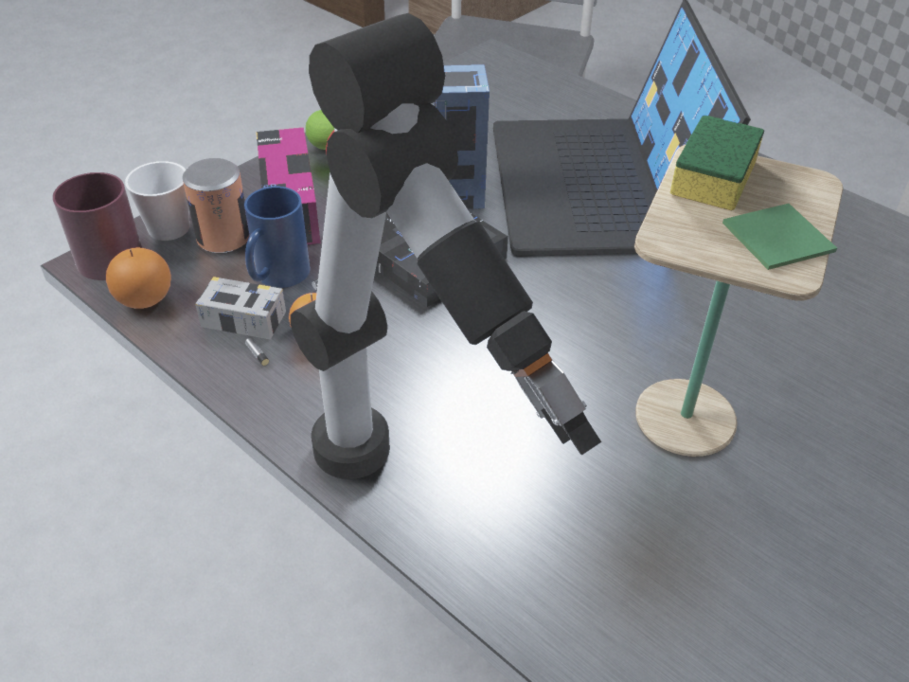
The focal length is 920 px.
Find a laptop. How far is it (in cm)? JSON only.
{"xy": [610, 160], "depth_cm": 141.7}
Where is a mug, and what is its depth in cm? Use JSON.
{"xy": [98, 225], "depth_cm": 116.4}
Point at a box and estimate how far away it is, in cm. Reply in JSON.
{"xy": [468, 128], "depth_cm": 125.1}
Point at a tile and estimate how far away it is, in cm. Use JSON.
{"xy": [779, 236], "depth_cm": 82.1}
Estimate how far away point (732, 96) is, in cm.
117.4
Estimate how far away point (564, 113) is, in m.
1.54
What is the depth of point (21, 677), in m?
1.72
